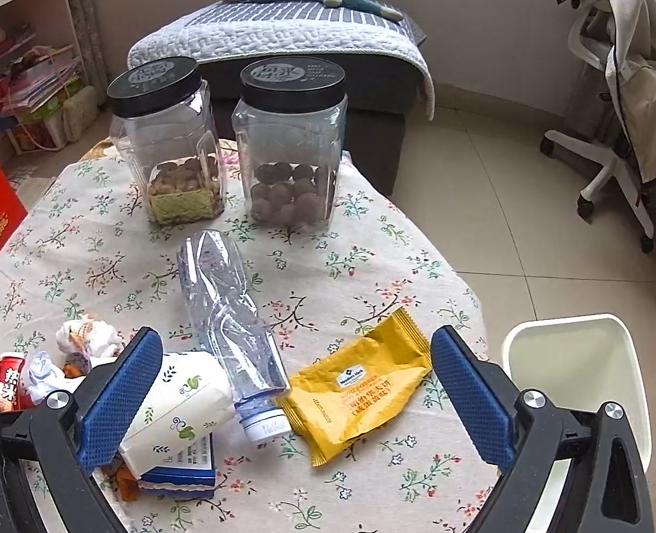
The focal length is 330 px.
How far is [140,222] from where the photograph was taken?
1.127 ft

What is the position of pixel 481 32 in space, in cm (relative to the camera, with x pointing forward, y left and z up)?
(84.4, -56.1, 78.7)

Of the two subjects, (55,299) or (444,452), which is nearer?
(444,452)

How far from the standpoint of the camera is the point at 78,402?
0.063 meters

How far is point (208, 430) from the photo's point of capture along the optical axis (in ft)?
0.597

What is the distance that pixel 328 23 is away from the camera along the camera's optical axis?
18.13 inches

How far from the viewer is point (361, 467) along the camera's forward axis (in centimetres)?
21.8

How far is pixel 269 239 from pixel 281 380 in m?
0.161

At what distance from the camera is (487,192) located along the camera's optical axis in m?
0.816

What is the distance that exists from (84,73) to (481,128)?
1.505 metres

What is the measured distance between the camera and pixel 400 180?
0.814m

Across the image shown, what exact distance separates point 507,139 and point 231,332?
3.846ft

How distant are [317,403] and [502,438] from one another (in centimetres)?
19.0

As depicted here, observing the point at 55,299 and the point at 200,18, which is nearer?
the point at 55,299

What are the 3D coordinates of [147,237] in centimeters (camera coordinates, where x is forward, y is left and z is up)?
(33.1, 20.2, 3.0)

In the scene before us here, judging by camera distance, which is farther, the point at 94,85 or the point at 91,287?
the point at 94,85

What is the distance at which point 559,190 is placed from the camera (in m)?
0.861

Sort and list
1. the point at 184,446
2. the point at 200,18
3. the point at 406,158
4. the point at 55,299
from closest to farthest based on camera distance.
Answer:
1. the point at 184,446
2. the point at 55,299
3. the point at 200,18
4. the point at 406,158

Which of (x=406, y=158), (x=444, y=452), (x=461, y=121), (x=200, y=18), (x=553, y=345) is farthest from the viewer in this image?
(x=461, y=121)

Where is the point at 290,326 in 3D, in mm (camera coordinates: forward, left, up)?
(285, 32, -53)

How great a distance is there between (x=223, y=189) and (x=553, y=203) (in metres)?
0.933

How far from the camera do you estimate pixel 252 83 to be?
233mm

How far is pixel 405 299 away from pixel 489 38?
1.104m
